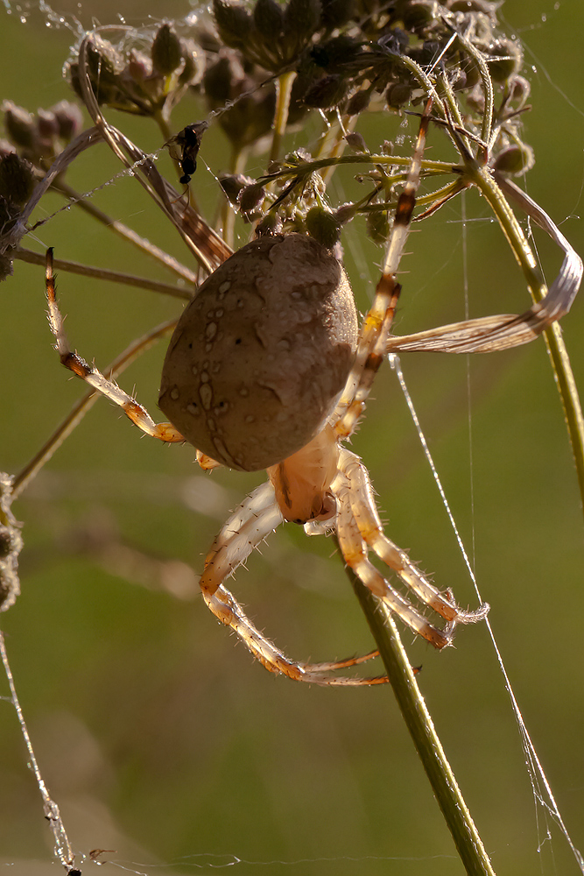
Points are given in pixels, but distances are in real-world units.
The distance from the spot at x=285, y=407 to the spot at x=152, y=101 is 2 cm.
The distance from the spot at x=439, y=597 to the spider at x=286, y=416 is 2 cm.
The spider at x=286, y=416 has a depth from the camera of 6 cm.
The spot at x=227, y=356 lies at roughly 5 cm from the camera.
The spot at x=285, y=407 sits 5 cm from the camera.
